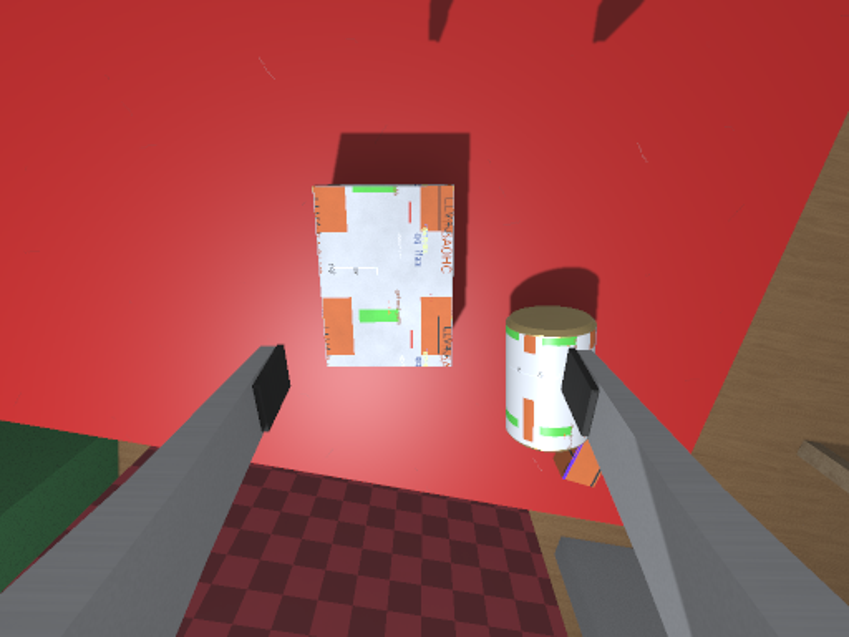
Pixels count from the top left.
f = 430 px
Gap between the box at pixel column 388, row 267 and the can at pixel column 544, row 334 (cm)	5
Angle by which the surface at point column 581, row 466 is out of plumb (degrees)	89
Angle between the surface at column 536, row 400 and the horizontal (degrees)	30
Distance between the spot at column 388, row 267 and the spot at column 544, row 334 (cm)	13
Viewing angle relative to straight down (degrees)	18
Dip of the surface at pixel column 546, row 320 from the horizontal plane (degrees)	90
